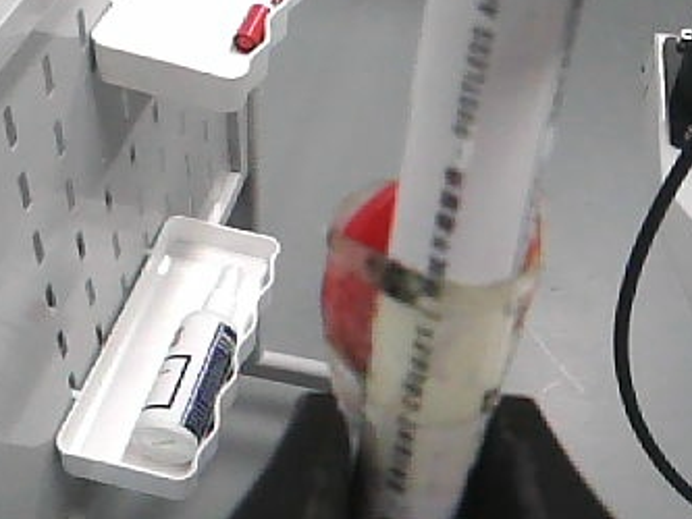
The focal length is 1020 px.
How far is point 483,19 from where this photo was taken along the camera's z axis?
93mm

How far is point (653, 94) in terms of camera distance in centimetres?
48.3

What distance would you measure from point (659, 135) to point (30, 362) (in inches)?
13.57

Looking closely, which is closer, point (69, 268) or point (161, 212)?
point (69, 268)

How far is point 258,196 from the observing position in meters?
0.942

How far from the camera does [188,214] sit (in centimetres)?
80.3

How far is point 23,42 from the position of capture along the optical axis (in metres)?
0.465

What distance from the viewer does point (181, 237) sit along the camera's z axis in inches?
29.51

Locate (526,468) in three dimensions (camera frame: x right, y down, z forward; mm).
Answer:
(17, 19, 95)

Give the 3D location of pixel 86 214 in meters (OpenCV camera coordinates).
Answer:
(-0.146, -0.026, 0.594)

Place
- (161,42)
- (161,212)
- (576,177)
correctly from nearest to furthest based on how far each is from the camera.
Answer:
(161,42), (161,212), (576,177)

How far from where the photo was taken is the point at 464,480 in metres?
0.114

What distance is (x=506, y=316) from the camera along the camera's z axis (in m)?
0.108

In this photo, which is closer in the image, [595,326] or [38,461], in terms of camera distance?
[38,461]

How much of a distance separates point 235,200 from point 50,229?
0.345m

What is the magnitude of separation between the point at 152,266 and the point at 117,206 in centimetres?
9.1

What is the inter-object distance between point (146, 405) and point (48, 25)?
245 mm

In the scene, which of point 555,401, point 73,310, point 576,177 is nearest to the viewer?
point 73,310

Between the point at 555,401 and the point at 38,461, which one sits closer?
the point at 38,461

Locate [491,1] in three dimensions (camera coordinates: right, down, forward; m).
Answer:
(0.013, -0.024, 0.092)

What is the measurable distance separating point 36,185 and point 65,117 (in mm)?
42

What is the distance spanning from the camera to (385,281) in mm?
109

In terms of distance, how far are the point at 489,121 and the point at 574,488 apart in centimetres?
3.5
